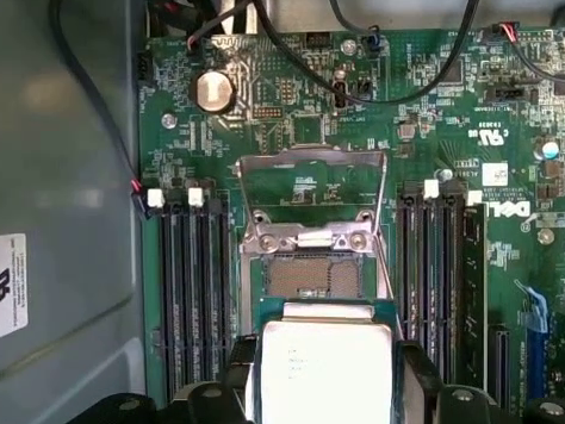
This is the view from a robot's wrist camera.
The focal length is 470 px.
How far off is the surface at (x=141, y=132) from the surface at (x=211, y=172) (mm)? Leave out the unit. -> 43
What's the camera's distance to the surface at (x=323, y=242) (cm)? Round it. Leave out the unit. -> 24
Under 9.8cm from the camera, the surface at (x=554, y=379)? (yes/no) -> No.
